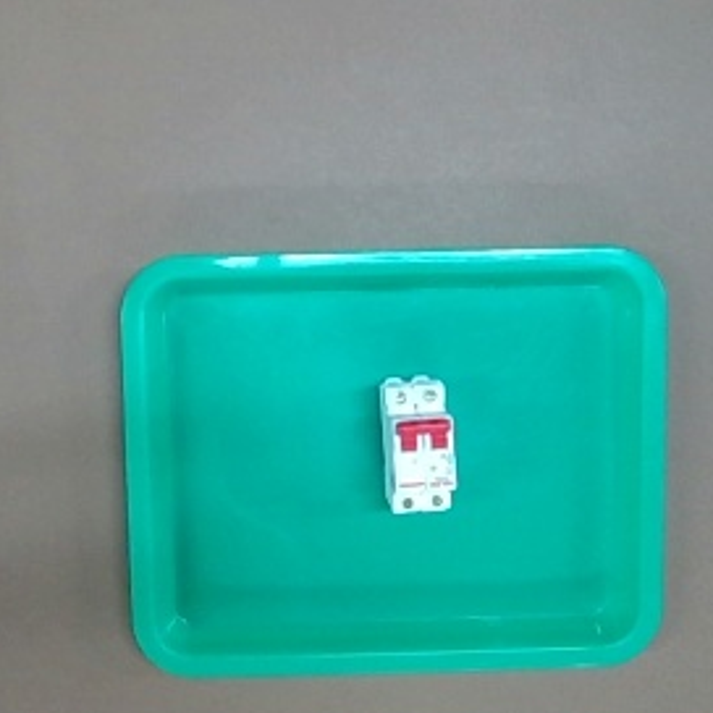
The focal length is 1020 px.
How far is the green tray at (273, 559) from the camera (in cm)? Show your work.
Real span ≈ 33.5 cm
Edge pixels: (127, 468), (664, 456)
Span in the image = √((664 − 127)² + (468 − 456)²) = 537 px
Distance = focal length × real span ÷ span in the image = 1020 × 33.5 ÷ 537 = 63.6 cm
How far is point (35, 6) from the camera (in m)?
0.624
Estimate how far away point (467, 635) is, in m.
0.646
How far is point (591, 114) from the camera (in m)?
0.630
